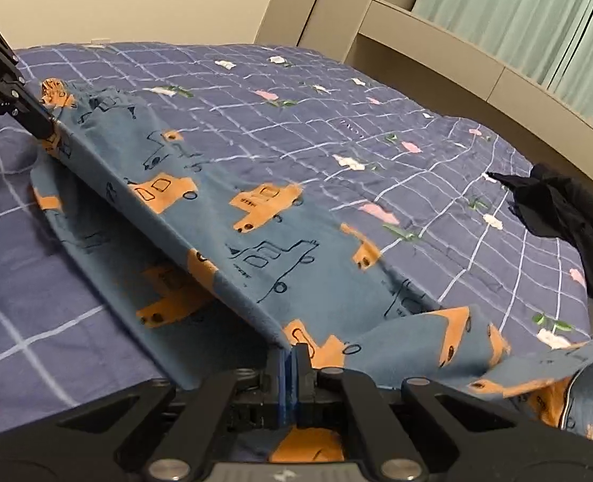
Checking pixel x=498, y=184 against pixel x=470, y=109, the one with less depth is pixel x=498, y=184.
The additional distance from the camera to pixel x=297, y=10, beyond pixel x=165, y=2, is 41.1 centimeters.
Behind pixel x=26, y=273, at a greater camera distance, sits pixel x=205, y=161, by 18.7 centimeters.
From the lens, pixel x=130, y=51 is about 63.2 centimeters away.
